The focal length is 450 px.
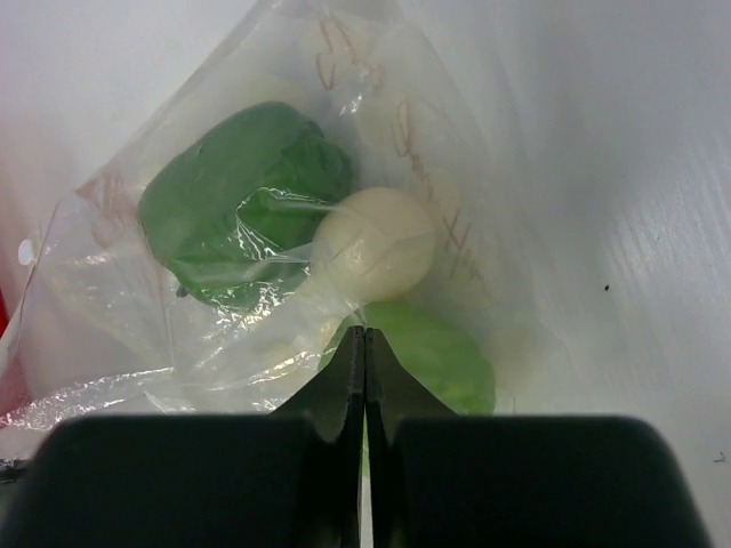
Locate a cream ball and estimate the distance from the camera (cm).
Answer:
[375, 243], 16.6 cm

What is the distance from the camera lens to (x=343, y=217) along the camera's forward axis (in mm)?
171

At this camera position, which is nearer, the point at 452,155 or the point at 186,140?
the point at 452,155

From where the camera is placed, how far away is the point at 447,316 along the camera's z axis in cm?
21.2

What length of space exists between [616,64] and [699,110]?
0.032 m

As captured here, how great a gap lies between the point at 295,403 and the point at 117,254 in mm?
268

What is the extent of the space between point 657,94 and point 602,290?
2.94 inches

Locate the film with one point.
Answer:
[352,299]

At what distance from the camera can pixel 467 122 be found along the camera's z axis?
186 mm

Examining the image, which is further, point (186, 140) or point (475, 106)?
point (186, 140)

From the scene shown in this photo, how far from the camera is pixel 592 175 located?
0.172m

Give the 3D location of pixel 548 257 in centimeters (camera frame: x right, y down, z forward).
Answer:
(7.5, -0.9, 18.6)

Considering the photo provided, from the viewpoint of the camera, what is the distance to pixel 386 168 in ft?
0.677

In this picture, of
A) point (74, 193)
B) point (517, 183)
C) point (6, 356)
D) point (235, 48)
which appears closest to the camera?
point (517, 183)

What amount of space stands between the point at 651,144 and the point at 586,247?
0.043m

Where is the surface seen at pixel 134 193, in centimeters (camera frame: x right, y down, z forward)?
(-15.0, -5.4, 28.2)

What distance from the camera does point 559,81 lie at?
0.169 meters

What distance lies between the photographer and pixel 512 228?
19.0 centimetres

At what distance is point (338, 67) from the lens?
8.06 inches
